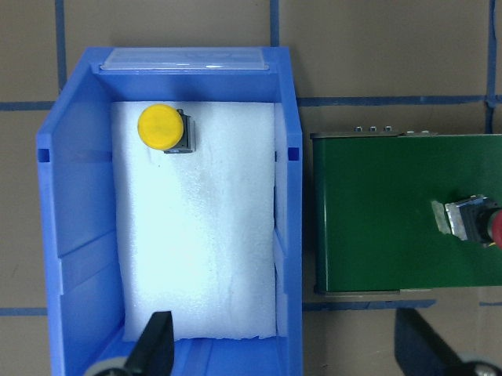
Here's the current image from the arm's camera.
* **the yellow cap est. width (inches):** 1.4
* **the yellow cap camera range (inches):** 11.8
